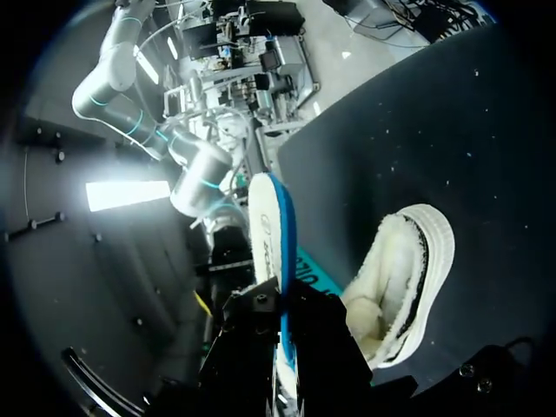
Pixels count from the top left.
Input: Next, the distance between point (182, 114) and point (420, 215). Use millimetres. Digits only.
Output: 1521
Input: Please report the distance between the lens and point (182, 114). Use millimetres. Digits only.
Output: 1101
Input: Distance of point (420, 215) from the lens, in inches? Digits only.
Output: 5.0
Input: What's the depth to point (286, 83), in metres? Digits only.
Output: 1.784
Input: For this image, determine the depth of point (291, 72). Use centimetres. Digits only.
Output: 148.0
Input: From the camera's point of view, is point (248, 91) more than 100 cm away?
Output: Yep
